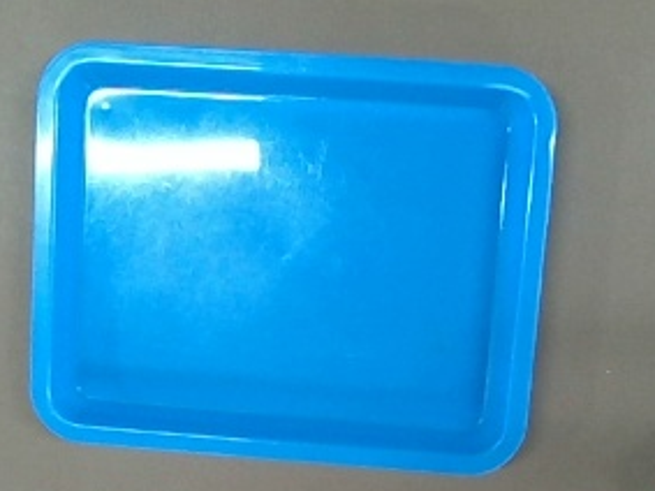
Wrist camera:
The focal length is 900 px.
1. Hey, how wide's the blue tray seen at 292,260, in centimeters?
33.7
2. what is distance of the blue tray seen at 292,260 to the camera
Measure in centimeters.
61.4
